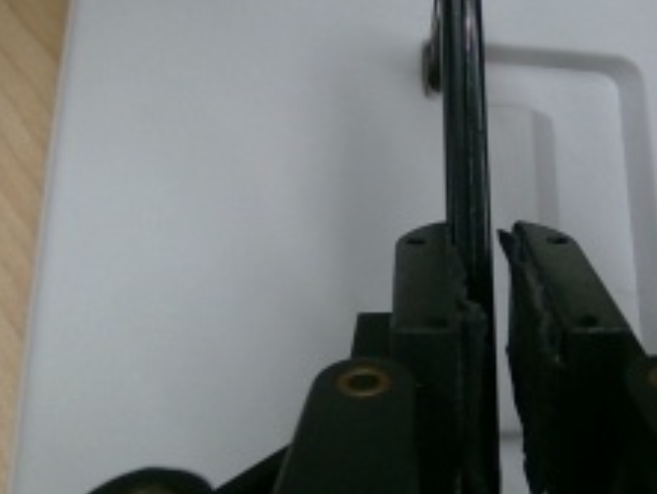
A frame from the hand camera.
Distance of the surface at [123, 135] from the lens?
16.2 centimetres
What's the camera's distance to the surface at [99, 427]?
14.8 centimetres
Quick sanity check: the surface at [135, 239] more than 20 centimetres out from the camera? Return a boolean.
False
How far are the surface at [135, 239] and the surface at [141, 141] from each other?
2.4 centimetres
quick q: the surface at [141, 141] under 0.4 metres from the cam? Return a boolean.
True
